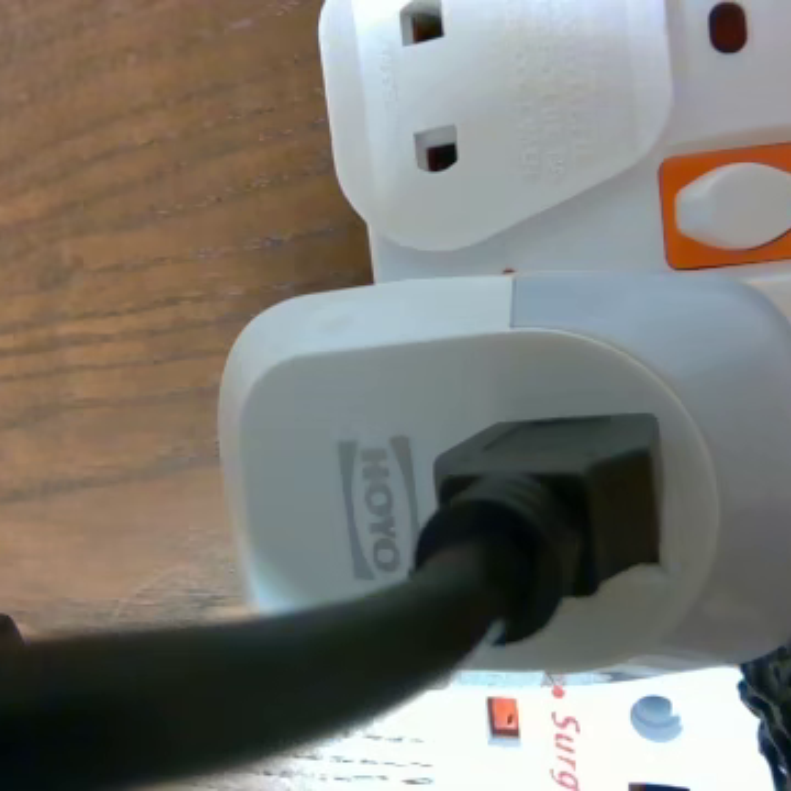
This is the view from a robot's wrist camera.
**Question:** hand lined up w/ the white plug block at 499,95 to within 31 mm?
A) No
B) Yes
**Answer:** A)

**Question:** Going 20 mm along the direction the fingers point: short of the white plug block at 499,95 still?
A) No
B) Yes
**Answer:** B)

